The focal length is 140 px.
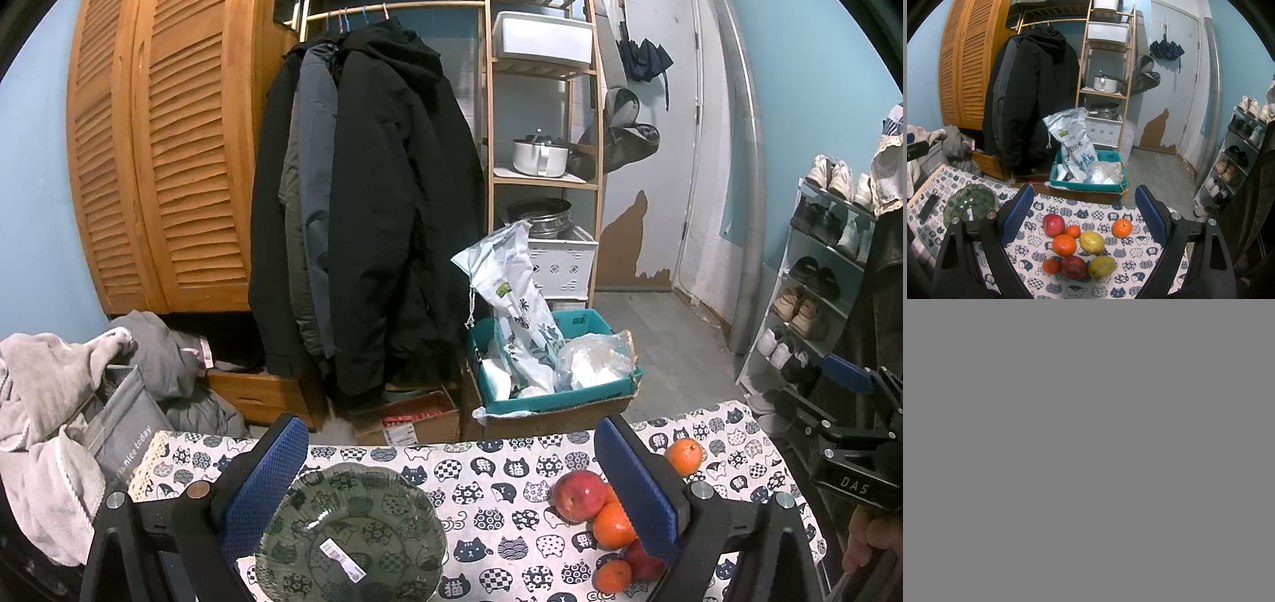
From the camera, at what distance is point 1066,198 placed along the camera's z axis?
0.649 m

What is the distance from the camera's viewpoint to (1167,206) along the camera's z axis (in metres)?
0.931

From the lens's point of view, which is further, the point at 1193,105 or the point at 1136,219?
the point at 1193,105

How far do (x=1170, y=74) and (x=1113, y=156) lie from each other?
1266 mm

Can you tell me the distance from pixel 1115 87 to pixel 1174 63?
1097 mm

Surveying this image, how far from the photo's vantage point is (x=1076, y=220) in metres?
0.423

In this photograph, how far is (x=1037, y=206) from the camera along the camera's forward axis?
17.40 inches

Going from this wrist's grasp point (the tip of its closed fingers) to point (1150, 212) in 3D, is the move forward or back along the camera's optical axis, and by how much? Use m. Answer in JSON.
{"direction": "back", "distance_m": 0.047}

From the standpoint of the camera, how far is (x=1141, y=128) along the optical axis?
5.315 ft

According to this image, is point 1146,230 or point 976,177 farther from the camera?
point 976,177

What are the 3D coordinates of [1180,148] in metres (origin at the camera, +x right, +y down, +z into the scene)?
(1.291, -0.012, 1.611)

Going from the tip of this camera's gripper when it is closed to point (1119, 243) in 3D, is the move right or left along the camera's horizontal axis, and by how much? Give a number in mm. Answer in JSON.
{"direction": "right", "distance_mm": 106}

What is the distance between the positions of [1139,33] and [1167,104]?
3.410 ft

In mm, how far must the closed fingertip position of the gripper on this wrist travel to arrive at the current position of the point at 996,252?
96

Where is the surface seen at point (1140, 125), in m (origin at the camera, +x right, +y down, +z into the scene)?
(0.669, -0.276, 1.603)

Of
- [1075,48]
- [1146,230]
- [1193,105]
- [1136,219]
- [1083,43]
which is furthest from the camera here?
[1193,105]

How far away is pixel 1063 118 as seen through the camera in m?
0.642

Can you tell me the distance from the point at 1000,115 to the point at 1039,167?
0.510m

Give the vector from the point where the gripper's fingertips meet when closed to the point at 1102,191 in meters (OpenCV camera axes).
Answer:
(0.078, 0.154, 0.492)

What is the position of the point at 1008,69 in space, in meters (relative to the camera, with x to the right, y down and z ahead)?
(-0.389, -0.401, 0.557)

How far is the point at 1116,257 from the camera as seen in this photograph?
0.317 m

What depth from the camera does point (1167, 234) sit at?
6.0cm

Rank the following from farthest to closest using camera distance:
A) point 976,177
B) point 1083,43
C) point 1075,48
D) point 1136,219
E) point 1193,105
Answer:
point 1193,105, point 1075,48, point 1083,43, point 976,177, point 1136,219

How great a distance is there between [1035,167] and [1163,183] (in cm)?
114.6

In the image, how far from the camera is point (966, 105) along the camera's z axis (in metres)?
0.713

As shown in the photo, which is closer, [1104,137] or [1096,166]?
[1096,166]

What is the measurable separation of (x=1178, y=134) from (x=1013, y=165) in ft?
6.074
